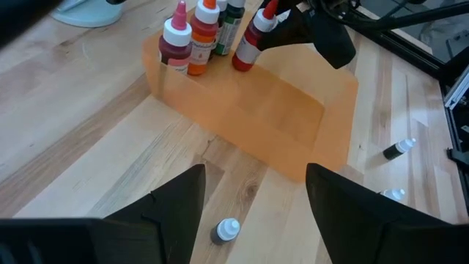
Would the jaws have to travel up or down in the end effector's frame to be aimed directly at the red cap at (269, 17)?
In the gripper's own frame, pointing straight at the red cap at (269, 17) requires the gripper to move up.

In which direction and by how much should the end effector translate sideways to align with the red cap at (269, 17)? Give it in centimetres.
Maybe 3.2 cm to the right.

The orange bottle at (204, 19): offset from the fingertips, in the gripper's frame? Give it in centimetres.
It's 4.7 cm to the left, 8.7 cm up and 20.1 cm forward in the gripper's frame.

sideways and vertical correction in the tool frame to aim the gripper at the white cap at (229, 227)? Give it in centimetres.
The alignment correction needed for the white cap at (229, 227) in the gripper's frame is 1.6 cm to the left and 8.8 cm down.

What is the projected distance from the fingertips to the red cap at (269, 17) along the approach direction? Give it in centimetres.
About 24.0 cm along the axis.

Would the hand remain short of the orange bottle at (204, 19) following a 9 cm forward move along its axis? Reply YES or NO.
YES

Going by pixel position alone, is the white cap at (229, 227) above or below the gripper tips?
The white cap at (229, 227) appears below the gripper tips in the picture.

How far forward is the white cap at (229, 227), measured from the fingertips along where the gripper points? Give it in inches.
Approximately 2.6 in.

